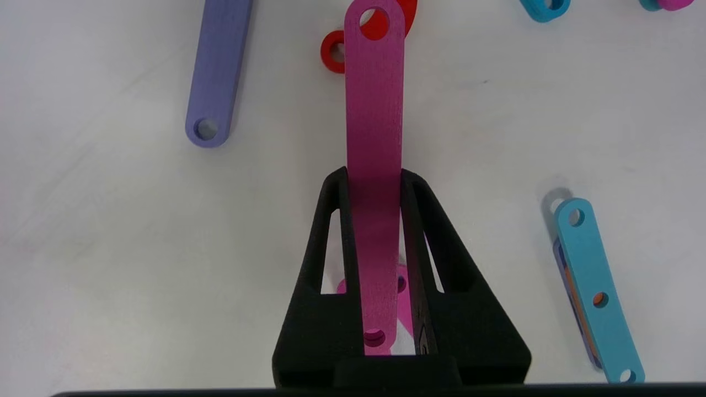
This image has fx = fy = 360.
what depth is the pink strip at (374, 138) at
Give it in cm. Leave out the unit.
11.5
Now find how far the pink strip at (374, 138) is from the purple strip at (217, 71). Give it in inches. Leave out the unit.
3.3
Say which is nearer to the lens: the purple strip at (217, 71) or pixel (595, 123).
purple strip at (217, 71)
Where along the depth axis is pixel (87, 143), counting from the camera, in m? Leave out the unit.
0.158
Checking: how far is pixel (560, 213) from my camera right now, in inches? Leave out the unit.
7.1
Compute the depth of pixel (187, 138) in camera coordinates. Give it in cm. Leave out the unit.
16.3
